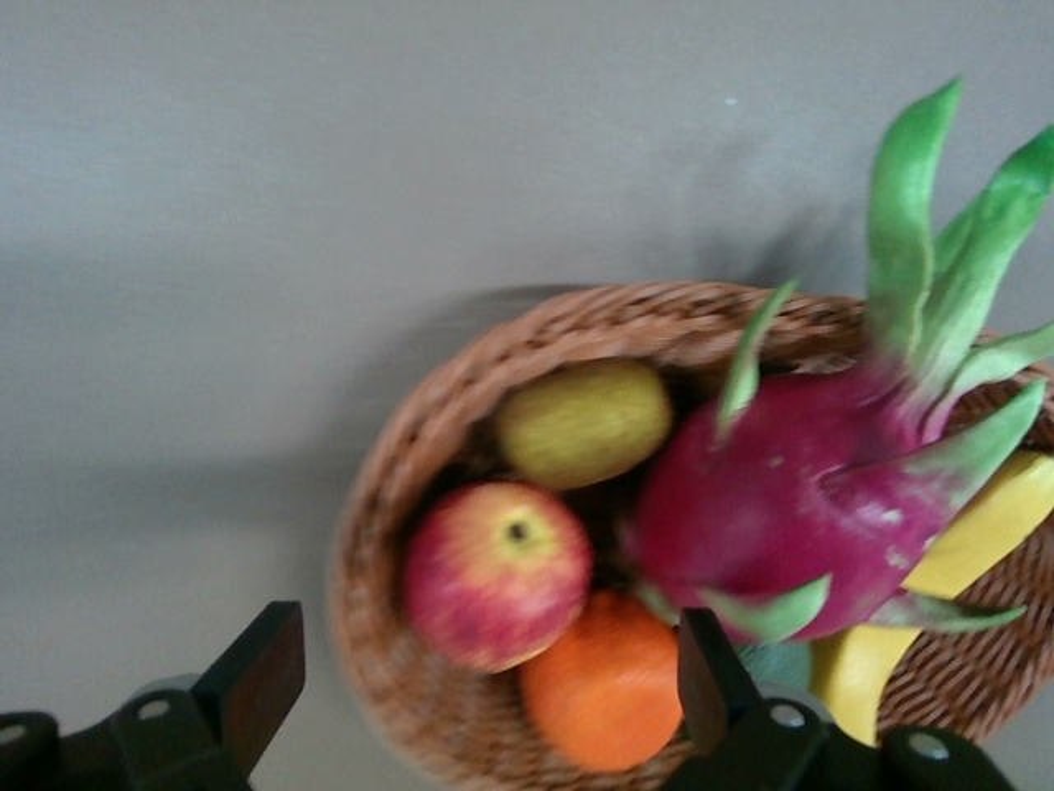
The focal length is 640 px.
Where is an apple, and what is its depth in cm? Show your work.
Location: (499, 556)
Edge pixels: (425, 641), (562, 503)
Size in pixels = √((562 − 425)² + (641 − 503)²) = 194 px
Real size ≈ 7.3 cm
Depth = focal length × real size ÷ size in pixels = 640 × 7.3 ÷ 194 = 24.1 cm
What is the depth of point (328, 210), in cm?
26.1
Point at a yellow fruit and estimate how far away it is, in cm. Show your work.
Location: (587, 421)
Edge pixels: (502, 449), (667, 397)
Size in pixels = √((667 − 502)² + (449 − 397)²) = 173 px
Real size ≈ 6.5 cm
Depth = focal length × real size ÷ size in pixels = 640 × 6.5 ÷ 173 = 24.0 cm
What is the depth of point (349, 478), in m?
0.294
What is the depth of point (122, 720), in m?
0.102
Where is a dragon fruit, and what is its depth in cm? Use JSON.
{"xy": [802, 490], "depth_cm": 20.7}
